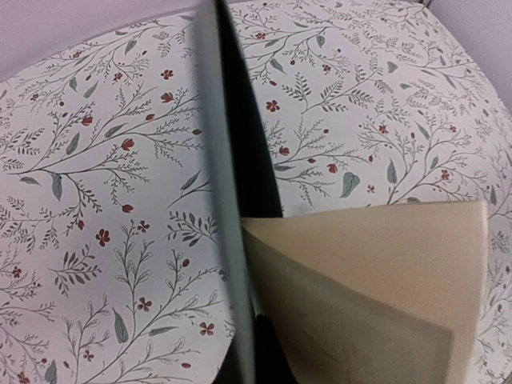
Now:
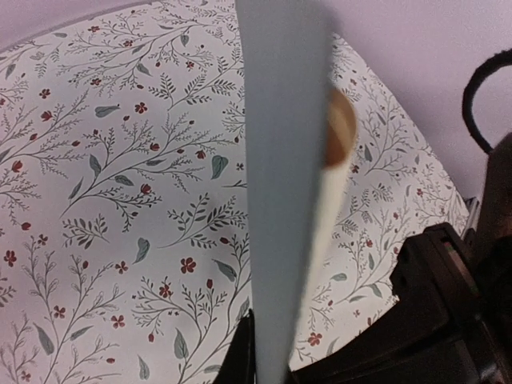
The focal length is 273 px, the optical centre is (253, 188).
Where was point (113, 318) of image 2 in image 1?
[202, 324]
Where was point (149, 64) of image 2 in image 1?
[283, 61]
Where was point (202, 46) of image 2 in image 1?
[339, 50]
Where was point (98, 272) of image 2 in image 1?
[198, 273]
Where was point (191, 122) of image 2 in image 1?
[326, 130]
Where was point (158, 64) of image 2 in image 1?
[292, 62]
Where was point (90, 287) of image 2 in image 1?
[185, 287]
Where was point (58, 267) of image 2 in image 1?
[155, 259]
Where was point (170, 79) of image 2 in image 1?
[306, 80]
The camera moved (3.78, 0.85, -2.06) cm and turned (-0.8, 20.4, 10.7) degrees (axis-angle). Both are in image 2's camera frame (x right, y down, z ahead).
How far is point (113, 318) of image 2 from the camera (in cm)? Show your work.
In image 1: (202, 324)
Lens distortion: too large to triangulate
Depth ≈ 22.1 cm
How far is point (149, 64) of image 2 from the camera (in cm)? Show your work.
In image 1: (283, 61)
Lens distortion: too large to triangulate
Depth ≈ 34.3 cm
